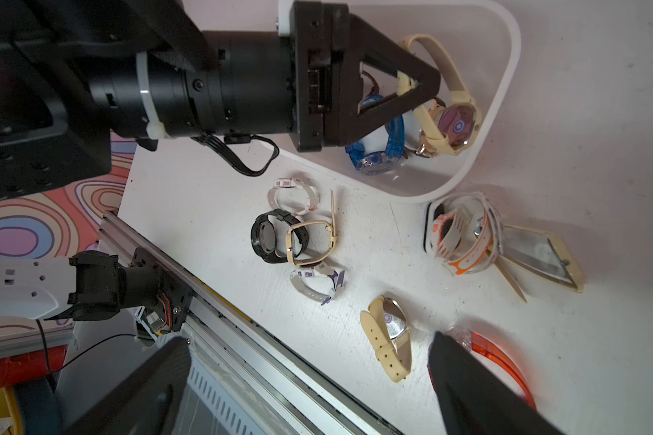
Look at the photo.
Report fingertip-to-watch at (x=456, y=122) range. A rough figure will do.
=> 189 millimeters
